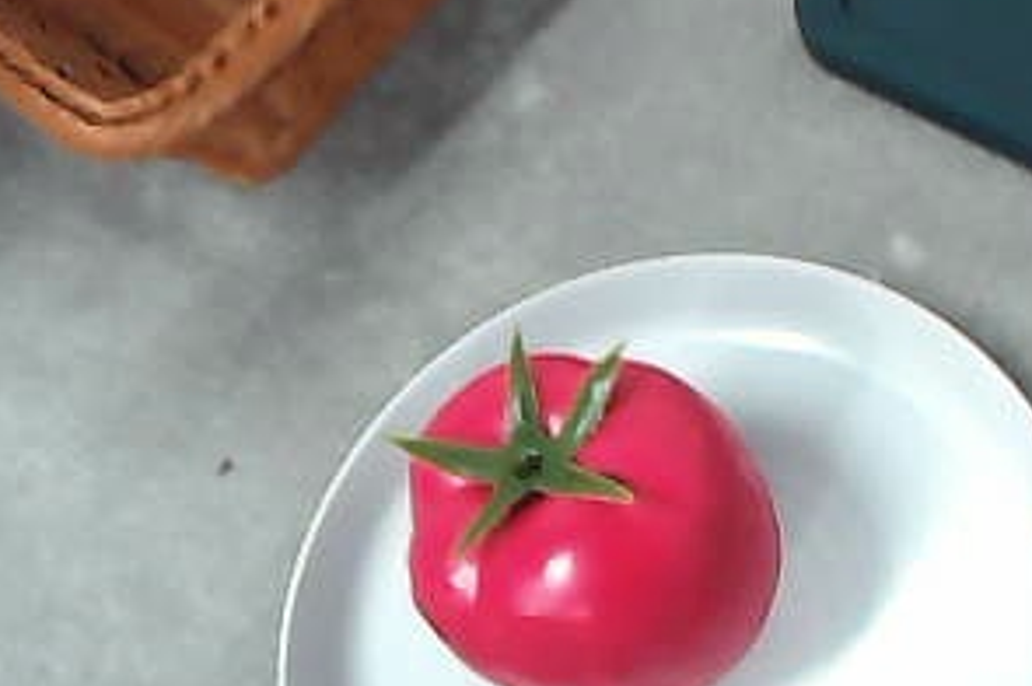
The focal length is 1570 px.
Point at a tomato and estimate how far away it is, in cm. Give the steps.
Location: (596, 540)
Endpoints: (458, 390), (719, 677)
Size in the image = sqrt((719 - 458)^2 + (677 - 390)^2) = 388 px
Actual size: about 8.3 cm
Depth = focal length * actual size / size in the image = 1570 * 8.3 / 388 = 33.6 cm
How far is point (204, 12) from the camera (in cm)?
50.0
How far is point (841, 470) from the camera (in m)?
0.368
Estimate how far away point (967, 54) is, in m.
0.405
